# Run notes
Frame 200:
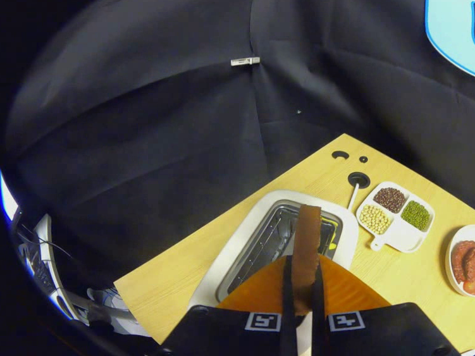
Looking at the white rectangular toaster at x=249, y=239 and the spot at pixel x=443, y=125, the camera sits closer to the white rectangular toaster at x=249, y=239.
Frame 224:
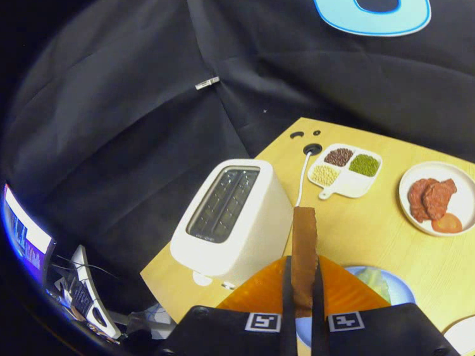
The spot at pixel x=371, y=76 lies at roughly 40.0 cm from the camera.
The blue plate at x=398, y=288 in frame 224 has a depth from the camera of 20.8 cm.
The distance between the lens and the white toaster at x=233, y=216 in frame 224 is 28.7 cm.
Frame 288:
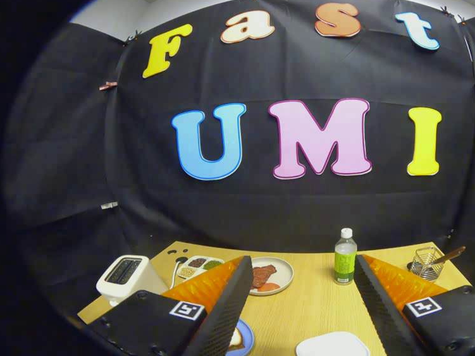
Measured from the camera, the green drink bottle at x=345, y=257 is 43.4 cm away.
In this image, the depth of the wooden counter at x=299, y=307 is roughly 42.6 cm.
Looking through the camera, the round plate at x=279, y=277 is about 58.1 cm away.
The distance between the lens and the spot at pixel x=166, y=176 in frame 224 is 86.2 cm.
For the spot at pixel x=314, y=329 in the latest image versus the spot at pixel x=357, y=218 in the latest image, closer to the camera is the spot at pixel x=314, y=329 in the latest image.
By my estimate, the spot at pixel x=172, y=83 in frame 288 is 87.0 cm from the camera.
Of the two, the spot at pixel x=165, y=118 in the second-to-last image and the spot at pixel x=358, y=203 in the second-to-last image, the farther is the spot at pixel x=165, y=118 in the second-to-last image.
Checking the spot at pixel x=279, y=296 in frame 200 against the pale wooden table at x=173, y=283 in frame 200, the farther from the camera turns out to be the pale wooden table at x=173, y=283 in frame 200.
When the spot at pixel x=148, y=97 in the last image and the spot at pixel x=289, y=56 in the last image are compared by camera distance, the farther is the spot at pixel x=148, y=97 in the last image.
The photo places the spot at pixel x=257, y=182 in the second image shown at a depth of 31.4 cm.
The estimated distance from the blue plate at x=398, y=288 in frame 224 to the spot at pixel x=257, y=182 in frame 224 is 30.3 cm.
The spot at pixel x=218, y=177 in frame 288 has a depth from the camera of 82.8 cm.
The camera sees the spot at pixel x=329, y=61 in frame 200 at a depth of 47.8 cm.
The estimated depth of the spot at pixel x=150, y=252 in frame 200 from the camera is 80.8 cm.
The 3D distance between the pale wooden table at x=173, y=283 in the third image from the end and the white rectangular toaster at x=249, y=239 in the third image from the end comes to 24.5 cm.
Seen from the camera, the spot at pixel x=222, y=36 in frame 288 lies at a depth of 77.3 cm.
